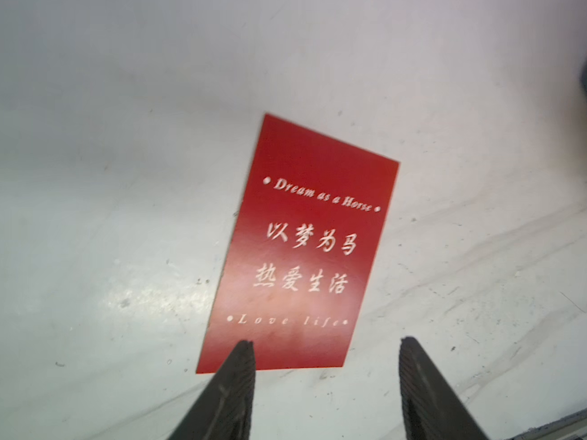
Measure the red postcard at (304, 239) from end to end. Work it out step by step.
Physical span ≈ 13.8 cm
Edges: (270, 368), (332, 138)
Span in the image = √((332 - 270)² + (368 - 138)²) = 238 px
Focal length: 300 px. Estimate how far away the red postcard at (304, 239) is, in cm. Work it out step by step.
Depth = focal length · physical span / span in the image = 300 · 13.8 / 238 = 17.4 cm
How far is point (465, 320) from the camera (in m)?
0.271
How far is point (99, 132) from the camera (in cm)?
12.7
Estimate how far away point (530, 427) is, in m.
0.378
